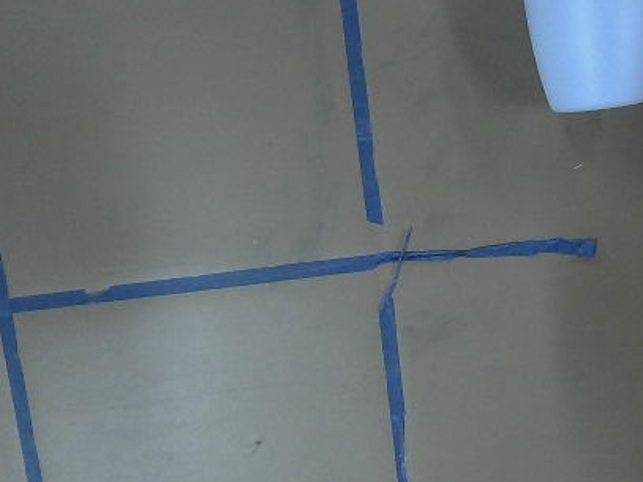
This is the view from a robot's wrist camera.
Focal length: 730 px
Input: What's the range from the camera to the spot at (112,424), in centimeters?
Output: 48.4 cm.
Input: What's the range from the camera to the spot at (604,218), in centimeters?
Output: 44.1 cm.
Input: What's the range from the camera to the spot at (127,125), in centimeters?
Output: 46.3 cm.
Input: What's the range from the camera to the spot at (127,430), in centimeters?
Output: 48.4 cm.
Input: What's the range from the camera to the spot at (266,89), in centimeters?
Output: 45.2 cm.
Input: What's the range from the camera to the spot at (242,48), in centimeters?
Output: 45.1 cm.
